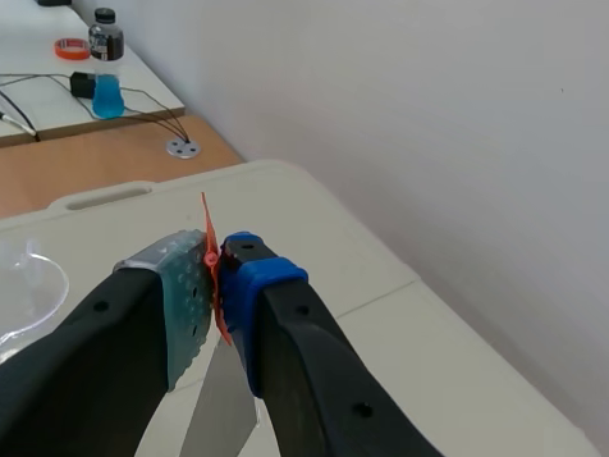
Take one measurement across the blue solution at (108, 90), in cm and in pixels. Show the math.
Actual size ≈ 9.2 cm
Edges: (108, 74), (108, 118)
Size in the image = 118 − 74 = 44 px
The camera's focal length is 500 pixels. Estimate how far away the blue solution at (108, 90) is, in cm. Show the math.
Depth = focal length × actual size / size in the image = 500 × 9.2 / 44 = 104.5 cm
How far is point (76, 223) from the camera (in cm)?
55.9
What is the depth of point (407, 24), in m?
0.655
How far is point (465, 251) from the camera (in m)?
0.685
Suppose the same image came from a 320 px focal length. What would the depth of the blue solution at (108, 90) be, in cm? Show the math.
Depth = focal length × actual size / size in the image = 320 × 9.2 / 44 = 66.9 cm
